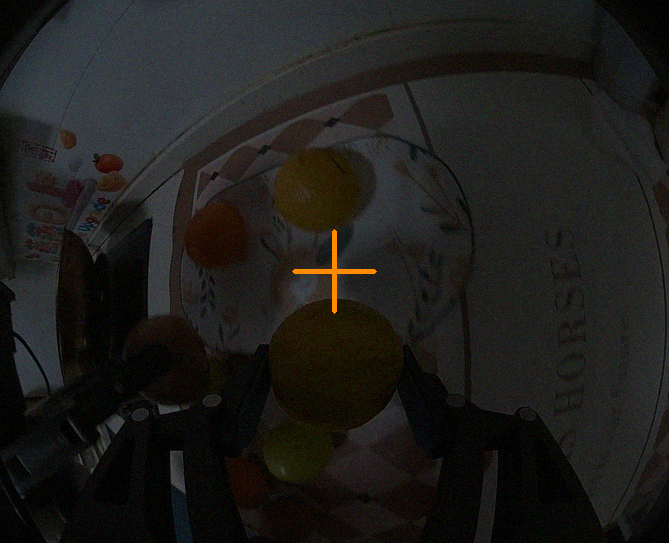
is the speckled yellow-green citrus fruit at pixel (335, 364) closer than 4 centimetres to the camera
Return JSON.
{"answer": false}
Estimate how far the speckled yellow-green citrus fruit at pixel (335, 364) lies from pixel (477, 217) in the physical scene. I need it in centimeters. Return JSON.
{"answer_cm": 15.2}
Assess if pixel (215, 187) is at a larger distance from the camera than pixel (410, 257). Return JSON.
{"answer": true}
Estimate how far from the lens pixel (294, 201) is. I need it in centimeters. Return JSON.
{"answer_cm": 15.6}
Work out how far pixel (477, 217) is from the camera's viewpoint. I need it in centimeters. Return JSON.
{"answer_cm": 16.4}
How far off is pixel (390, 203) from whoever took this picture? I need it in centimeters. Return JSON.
{"answer_cm": 18.5}
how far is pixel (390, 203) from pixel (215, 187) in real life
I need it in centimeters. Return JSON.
{"answer_cm": 22.7}
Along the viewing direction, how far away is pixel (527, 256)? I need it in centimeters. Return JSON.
{"answer_cm": 14.7}
